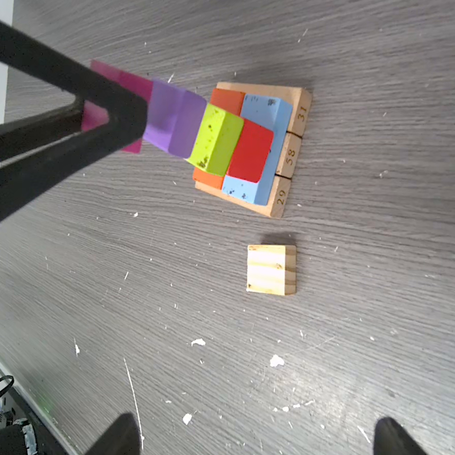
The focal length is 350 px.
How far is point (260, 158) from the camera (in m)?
0.20
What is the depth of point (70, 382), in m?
0.40
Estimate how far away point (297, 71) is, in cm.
22.9
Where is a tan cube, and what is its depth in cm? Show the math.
Position in the image: (271, 260)
Edge pixels: (271, 293), (272, 245)
Span in pixels = sqrt((272 - 271)^2 + (293 - 245)^2) = 48 px
True span: about 2.9 cm
Distance from the camera = focal length * true span / span in pixels = 350 * 2.9 / 48 = 21.1 cm
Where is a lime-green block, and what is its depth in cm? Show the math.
Position in the image: (220, 129)
Edge pixels: (198, 134), (234, 147)
Span in pixels = sqrt((234 - 198)^2 + (147 - 134)^2) = 38 px
True span: about 1.9 cm
Distance from the camera = focal length * true span / span in pixels = 350 * 1.9 / 38 = 17.5 cm
